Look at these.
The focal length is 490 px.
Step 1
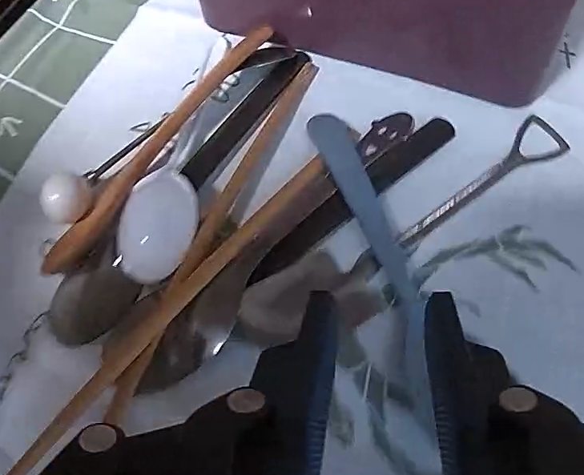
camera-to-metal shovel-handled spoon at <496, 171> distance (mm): 189
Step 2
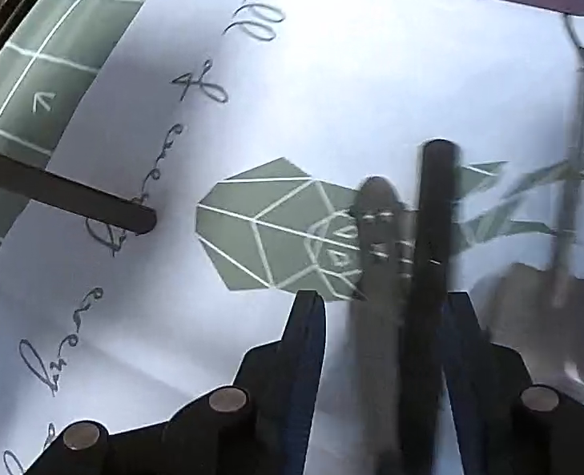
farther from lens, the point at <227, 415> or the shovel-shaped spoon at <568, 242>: shovel-shaped spoon at <568, 242>
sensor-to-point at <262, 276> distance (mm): 162
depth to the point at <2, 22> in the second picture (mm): 267
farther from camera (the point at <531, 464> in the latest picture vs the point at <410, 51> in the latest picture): point at <410, 51> in the latest picture
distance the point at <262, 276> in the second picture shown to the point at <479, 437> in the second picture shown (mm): 98
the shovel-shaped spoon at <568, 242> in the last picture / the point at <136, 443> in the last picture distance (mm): 130
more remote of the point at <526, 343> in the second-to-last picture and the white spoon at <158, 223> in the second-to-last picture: white spoon at <158, 223> in the second-to-last picture
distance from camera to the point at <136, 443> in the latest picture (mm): 82
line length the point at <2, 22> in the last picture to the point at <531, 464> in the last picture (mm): 356
